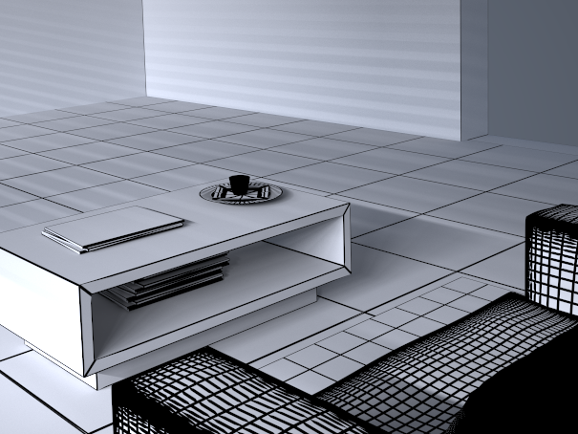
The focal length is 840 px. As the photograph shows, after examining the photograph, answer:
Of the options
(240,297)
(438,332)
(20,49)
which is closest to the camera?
(438,332)

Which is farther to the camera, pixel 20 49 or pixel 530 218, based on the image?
pixel 20 49

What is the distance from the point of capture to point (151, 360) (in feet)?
9.31

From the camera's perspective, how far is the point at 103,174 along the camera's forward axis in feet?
17.9

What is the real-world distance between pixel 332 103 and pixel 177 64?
6.95 feet

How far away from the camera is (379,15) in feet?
21.5

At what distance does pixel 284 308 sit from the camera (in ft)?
10.7

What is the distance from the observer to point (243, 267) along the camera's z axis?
332cm

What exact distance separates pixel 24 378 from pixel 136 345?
1.38ft

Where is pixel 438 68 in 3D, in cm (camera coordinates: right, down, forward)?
(111, -110, 629)

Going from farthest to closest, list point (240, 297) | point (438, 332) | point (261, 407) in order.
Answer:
point (240, 297) > point (438, 332) > point (261, 407)

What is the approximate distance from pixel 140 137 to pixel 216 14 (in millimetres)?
1822

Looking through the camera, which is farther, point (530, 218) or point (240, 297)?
point (240, 297)

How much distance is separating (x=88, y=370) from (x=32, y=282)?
13.7 inches

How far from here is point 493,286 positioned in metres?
3.53

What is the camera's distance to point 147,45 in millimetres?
8738

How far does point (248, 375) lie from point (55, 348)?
124cm

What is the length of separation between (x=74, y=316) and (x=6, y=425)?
1.17ft

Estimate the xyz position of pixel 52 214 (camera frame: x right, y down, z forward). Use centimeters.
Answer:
(-129, -1, 458)

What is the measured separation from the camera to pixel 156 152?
240 inches

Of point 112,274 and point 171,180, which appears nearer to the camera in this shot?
point 112,274

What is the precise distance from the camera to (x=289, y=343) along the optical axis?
3027 millimetres

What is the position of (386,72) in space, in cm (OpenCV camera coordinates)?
(77, -113, 662)
